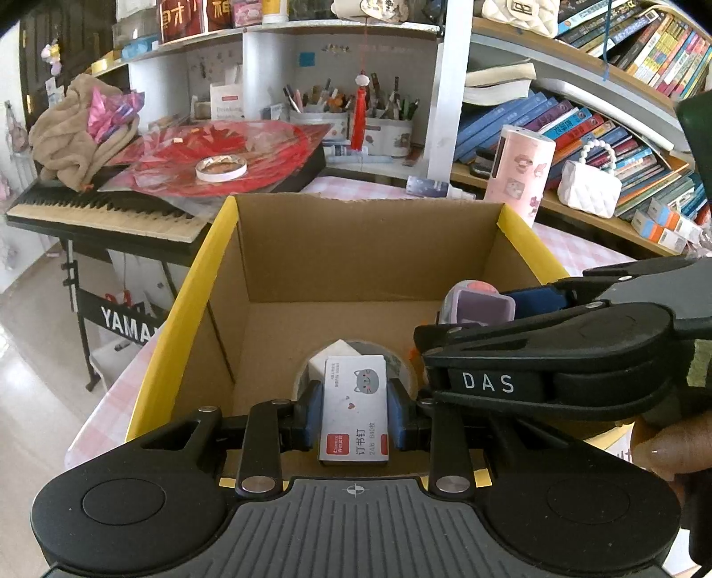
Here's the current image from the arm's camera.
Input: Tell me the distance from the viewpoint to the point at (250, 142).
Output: I'd say 53.0cm.
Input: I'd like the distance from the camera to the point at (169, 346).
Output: Close to 13.4cm.
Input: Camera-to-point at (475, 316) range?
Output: Its depth is about 17.8cm.
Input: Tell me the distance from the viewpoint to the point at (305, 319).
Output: The depth is 31.0cm.
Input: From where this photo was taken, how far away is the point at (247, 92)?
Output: Roughly 58.2cm from the viewpoint.
